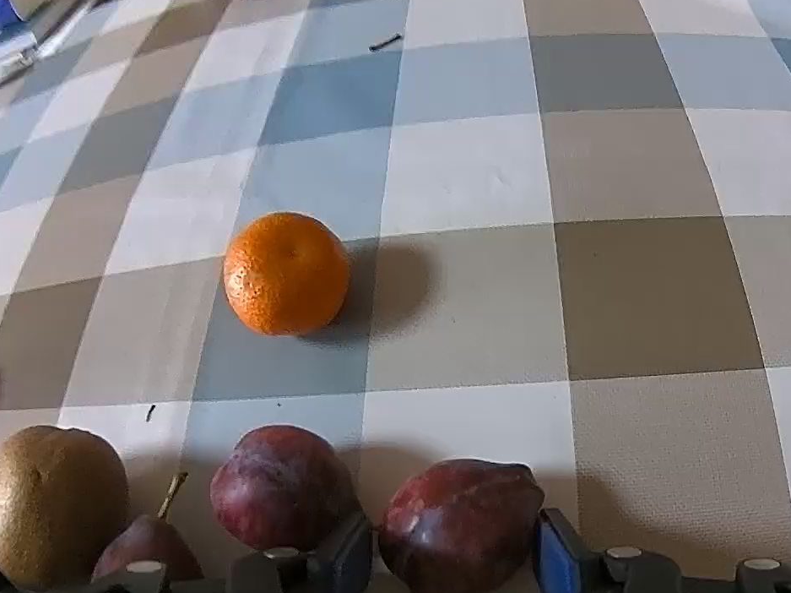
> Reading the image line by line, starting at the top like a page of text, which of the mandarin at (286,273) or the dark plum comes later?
The dark plum
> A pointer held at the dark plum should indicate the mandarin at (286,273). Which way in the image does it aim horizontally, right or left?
Left
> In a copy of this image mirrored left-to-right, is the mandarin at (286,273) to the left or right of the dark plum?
Right
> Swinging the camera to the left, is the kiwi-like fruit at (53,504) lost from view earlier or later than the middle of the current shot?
Later
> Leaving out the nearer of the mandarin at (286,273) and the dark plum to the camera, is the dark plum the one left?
No
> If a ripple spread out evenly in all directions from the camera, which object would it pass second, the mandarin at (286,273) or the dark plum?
The mandarin
